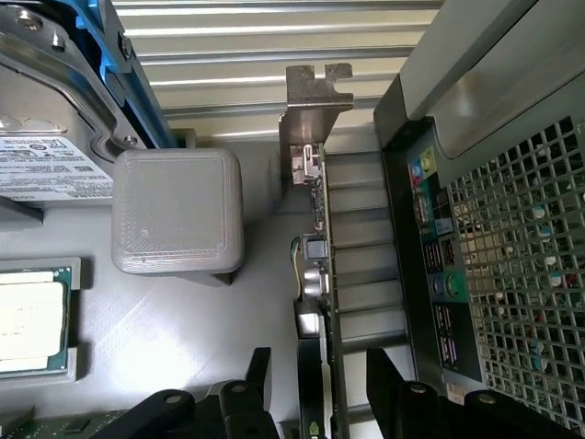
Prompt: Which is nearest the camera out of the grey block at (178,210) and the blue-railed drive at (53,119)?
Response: The grey block

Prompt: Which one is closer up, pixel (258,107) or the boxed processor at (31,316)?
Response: The boxed processor at (31,316)

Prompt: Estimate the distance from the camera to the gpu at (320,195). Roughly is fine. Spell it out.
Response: One hundred forty-four millimetres

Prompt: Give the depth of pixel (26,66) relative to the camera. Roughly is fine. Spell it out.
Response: Eighty-seven millimetres

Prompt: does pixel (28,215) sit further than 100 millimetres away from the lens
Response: Yes

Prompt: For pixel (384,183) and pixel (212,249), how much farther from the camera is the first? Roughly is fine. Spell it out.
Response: One hundred sixty millimetres

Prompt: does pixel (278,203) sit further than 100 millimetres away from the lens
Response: Yes

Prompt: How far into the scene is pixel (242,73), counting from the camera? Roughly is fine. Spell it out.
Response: Two hundred fifty-one millimetres

